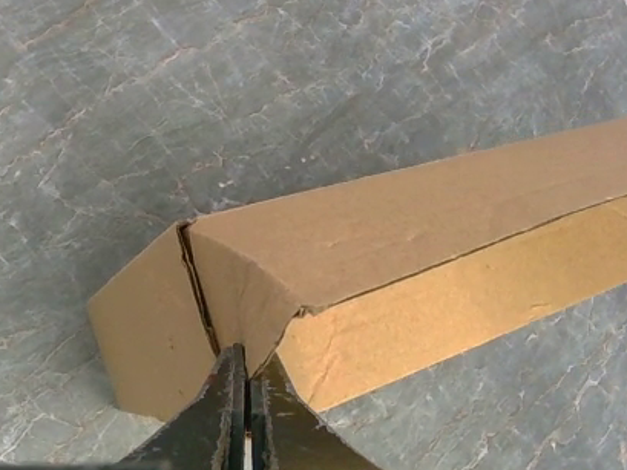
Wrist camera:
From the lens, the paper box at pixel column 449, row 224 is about 0.181 metres away.
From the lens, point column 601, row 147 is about 0.244 metres away.
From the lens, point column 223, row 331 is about 0.159 metres away.
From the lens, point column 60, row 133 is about 0.327 metres away.
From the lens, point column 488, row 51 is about 0.502 metres away.
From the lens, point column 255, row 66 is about 0.397 metres away.
